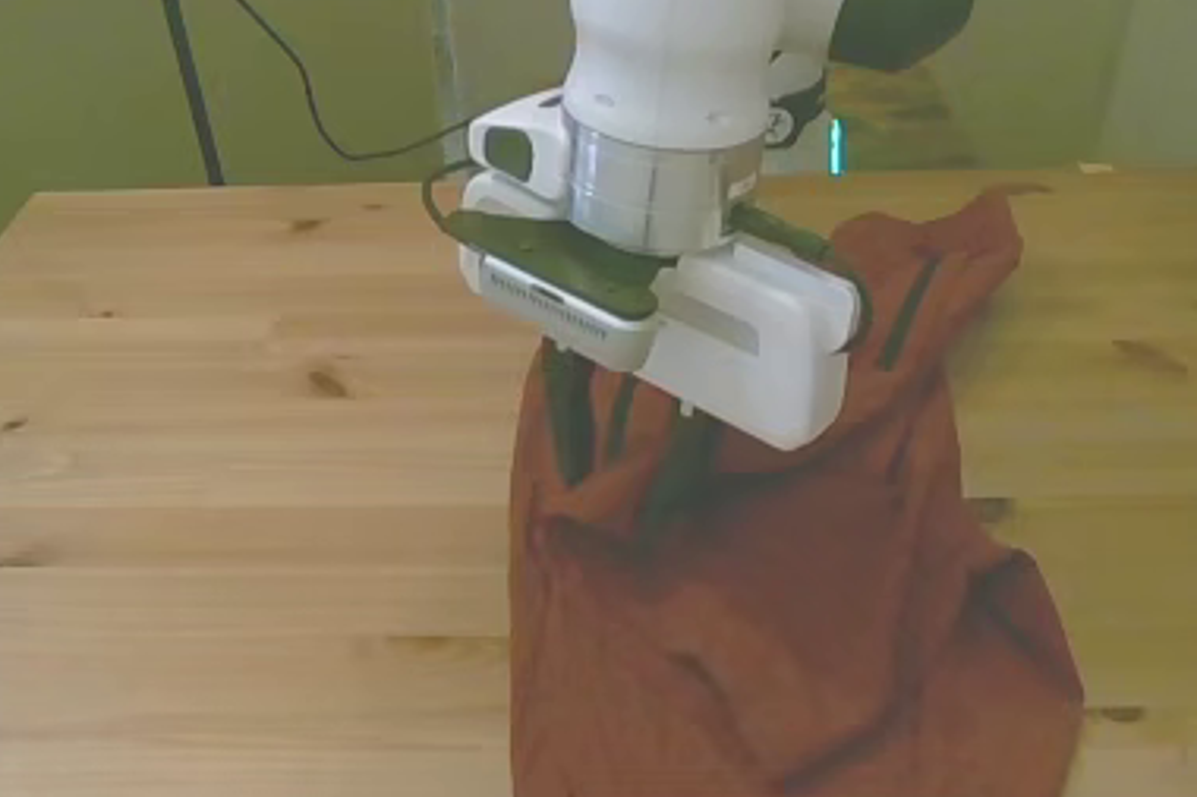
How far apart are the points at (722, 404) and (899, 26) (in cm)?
18.0
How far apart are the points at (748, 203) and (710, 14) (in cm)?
9.4
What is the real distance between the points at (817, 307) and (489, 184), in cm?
16.5
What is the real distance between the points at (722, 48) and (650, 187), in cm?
6.3
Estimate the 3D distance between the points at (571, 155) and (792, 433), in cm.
14.9
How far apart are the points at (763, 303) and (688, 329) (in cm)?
4.4
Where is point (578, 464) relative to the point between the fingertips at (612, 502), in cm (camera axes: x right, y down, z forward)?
-1.8, -1.8, 1.1
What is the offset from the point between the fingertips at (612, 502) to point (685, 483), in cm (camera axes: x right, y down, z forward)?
3.4, -1.6, -3.7
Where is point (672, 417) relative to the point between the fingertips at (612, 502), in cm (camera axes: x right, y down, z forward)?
2.6, -5.1, -6.5
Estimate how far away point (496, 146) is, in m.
0.56
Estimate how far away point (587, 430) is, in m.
0.65
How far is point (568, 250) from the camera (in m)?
0.57
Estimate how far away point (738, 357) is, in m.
0.53
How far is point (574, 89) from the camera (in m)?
0.51
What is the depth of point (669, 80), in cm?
47.9
